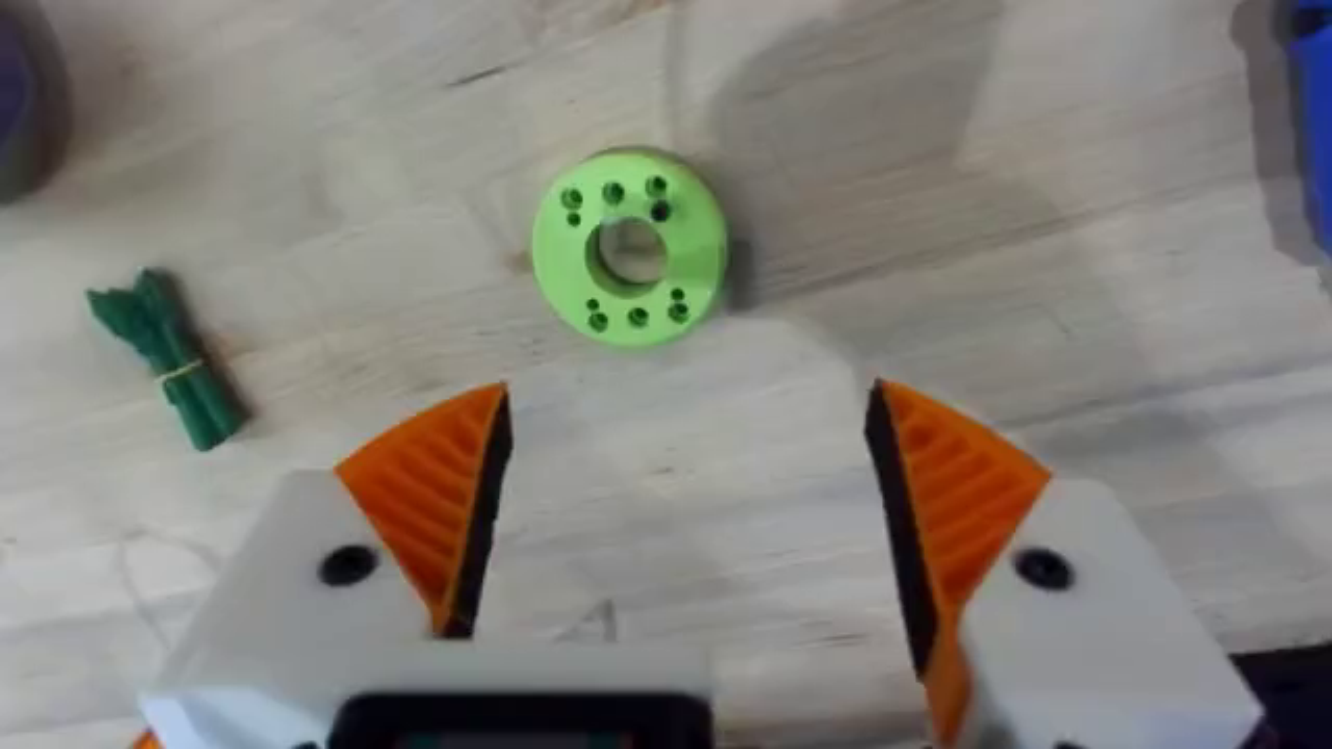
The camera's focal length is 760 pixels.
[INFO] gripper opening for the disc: 0.087 m
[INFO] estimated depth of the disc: 0.344 m
